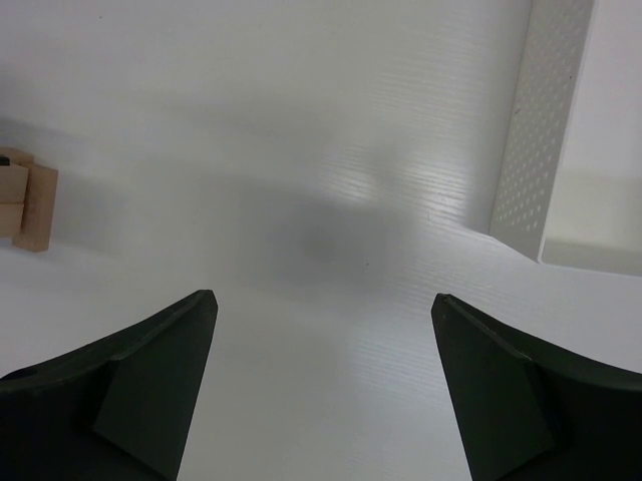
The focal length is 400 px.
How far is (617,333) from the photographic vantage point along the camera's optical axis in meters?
0.30

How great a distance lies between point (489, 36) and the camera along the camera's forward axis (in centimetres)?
28.1

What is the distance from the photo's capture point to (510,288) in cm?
30.8

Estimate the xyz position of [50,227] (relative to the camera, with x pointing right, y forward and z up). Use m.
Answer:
(-0.251, 0.353, 0.016)

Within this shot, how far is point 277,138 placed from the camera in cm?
31.3

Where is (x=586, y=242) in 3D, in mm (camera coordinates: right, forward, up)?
(194, 294, 3)

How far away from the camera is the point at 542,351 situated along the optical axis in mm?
88

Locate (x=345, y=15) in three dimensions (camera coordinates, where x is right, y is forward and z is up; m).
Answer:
(0.013, 0.292, 0.171)

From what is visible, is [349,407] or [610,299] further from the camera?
[349,407]

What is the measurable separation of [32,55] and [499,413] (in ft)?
1.39

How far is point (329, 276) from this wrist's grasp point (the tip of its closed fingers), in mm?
177

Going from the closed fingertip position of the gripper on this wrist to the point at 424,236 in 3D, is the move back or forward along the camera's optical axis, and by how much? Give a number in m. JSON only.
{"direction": "forward", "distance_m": 0.161}

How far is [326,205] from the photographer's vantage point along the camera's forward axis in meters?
0.32

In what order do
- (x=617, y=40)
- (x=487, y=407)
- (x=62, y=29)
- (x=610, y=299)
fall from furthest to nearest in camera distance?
(x=62, y=29), (x=610, y=299), (x=617, y=40), (x=487, y=407)

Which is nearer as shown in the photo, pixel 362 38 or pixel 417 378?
pixel 362 38

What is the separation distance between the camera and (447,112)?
293 millimetres

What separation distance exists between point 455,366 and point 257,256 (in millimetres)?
233

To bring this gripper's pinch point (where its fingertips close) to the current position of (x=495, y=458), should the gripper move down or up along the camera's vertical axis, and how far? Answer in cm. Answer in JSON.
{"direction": "down", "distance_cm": 3.0}

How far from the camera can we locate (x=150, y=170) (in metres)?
0.33

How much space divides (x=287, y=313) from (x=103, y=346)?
248 mm

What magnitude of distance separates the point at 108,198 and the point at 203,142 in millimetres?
101

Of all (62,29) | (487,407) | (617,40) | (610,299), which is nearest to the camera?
(487,407)

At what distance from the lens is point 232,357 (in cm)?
35.0

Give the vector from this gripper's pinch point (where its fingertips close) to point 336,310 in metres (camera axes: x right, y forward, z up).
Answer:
(0.010, 0.181, -0.032)

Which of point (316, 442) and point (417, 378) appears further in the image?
point (316, 442)

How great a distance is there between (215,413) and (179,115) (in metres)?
0.27

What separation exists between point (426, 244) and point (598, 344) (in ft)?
0.51
